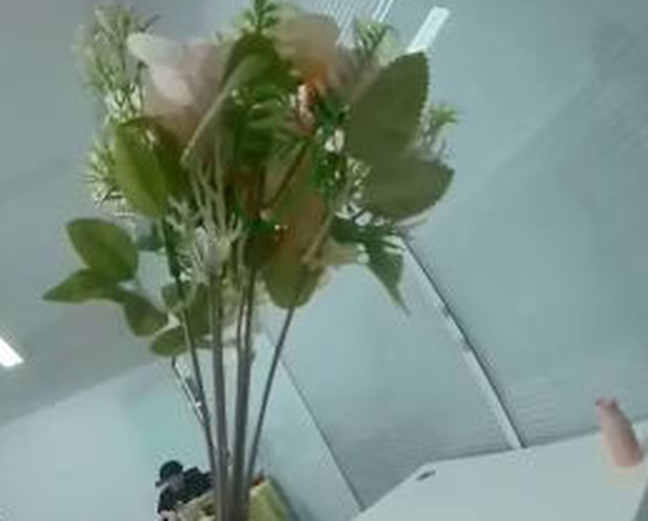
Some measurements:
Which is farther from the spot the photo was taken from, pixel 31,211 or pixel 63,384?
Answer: pixel 63,384
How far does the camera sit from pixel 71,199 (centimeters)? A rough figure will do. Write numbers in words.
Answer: two hundred fifty-one centimetres
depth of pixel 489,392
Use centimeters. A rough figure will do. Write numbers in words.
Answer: one hundred centimetres
